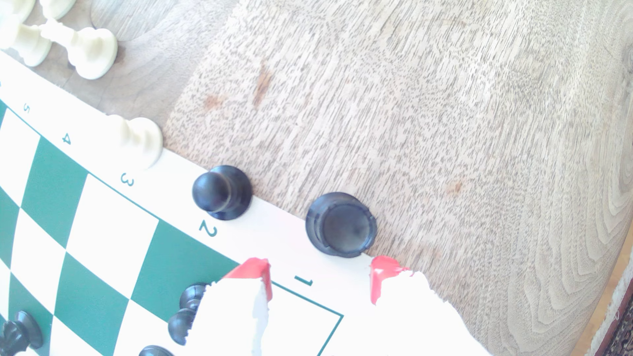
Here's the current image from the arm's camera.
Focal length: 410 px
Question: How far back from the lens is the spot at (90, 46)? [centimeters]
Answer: It's roughly 11.8 centimeters from the lens.

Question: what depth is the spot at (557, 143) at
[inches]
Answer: Around 5.7 inches.

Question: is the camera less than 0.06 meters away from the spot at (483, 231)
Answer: No

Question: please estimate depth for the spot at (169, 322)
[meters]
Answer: Around 0.126 meters.

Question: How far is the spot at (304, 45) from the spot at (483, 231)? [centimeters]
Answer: Just about 9.5 centimeters.

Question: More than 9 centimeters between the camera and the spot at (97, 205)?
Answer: Yes

